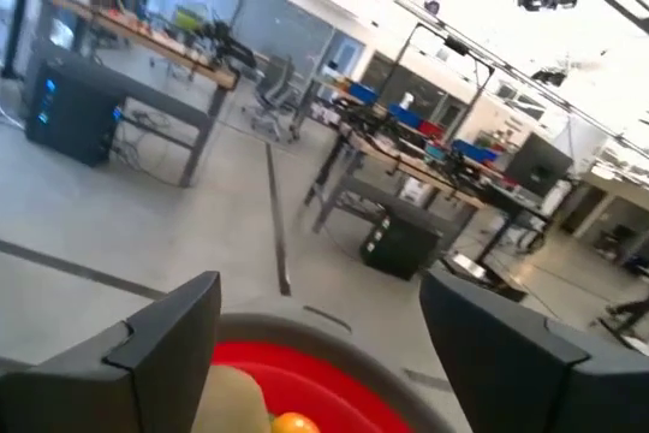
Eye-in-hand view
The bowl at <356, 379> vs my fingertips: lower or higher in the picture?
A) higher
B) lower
B
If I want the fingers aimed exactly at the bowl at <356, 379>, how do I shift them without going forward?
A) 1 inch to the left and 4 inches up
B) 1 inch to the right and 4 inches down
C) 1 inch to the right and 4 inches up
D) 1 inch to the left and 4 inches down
B
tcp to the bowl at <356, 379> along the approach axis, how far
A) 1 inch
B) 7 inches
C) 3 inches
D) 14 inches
C
